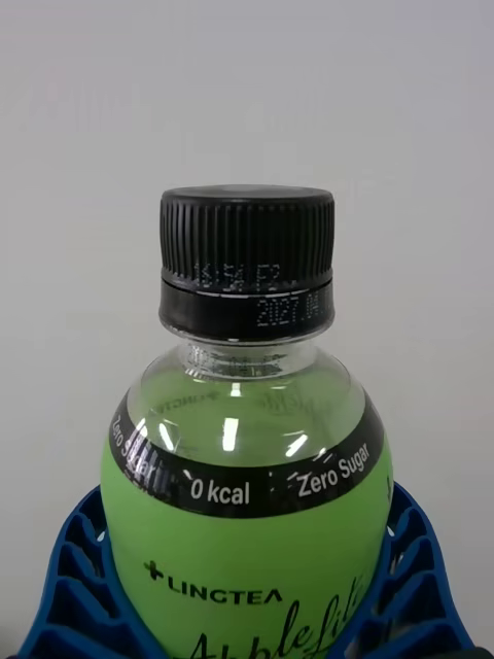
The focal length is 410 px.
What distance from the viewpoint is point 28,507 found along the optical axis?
0.710 ft

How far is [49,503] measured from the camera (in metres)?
0.21

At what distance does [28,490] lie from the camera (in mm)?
216

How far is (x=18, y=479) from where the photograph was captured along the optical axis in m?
0.22

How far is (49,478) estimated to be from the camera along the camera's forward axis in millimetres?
214

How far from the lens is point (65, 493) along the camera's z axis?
0.21 m

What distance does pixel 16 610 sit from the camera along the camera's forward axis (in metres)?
0.22

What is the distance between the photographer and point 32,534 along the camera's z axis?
21.7 centimetres

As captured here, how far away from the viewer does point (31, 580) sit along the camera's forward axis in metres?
0.22
